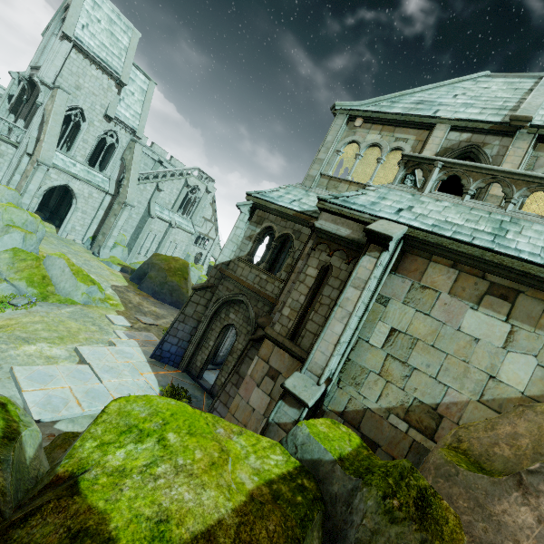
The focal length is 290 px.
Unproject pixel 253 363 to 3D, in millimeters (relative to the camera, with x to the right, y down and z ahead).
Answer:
(-550, 2750, 8823)

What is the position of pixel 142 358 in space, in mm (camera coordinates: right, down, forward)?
(-5504, 3695, 12572)

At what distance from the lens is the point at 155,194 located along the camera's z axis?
113 feet

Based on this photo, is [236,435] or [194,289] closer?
[236,435]

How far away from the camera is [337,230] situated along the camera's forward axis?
8266mm

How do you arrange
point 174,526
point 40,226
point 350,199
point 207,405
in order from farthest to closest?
point 40,226 > point 207,405 > point 350,199 > point 174,526

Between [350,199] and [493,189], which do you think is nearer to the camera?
[350,199]

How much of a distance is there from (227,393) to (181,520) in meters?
7.77

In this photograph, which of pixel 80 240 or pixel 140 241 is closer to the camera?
pixel 80 240

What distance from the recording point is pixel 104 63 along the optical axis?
2553 centimetres

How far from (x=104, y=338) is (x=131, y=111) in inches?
1015

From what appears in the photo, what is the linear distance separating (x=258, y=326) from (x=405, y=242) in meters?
6.03

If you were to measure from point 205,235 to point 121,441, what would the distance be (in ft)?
151

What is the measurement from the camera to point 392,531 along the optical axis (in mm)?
2808

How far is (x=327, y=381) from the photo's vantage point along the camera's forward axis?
23.2 feet

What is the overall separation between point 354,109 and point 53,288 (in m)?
18.1

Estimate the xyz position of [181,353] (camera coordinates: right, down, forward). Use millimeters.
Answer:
(-4027, 3633, 13151)

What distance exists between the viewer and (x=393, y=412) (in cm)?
671

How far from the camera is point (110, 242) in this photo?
27503 mm

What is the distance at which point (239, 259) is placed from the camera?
1280 centimetres

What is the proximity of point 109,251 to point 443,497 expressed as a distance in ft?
99.2

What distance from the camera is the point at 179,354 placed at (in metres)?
13.1

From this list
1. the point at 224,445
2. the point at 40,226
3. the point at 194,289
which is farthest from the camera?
the point at 40,226
